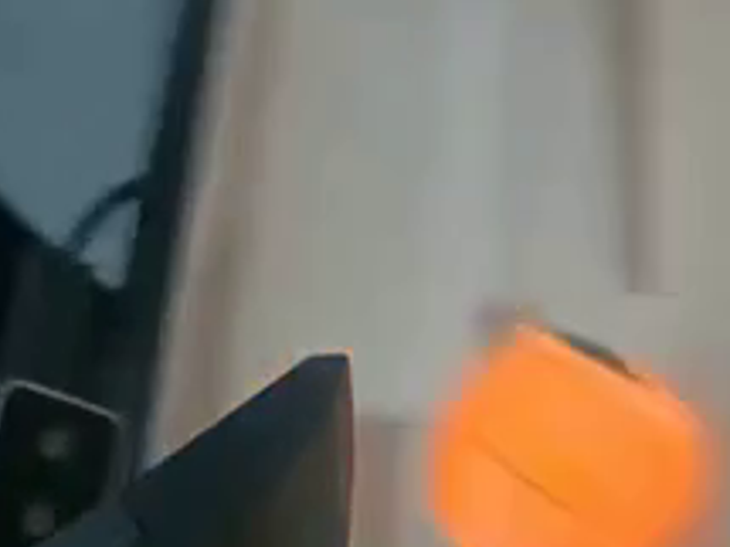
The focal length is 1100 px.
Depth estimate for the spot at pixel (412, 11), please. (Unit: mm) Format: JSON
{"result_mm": 318}
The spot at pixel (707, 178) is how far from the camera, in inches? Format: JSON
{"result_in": 10}
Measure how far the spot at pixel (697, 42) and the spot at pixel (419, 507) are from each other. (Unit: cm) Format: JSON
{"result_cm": 13}
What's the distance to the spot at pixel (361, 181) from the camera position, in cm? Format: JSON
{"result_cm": 30}
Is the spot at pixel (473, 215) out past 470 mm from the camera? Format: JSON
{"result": false}
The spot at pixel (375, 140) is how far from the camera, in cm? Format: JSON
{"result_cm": 31}
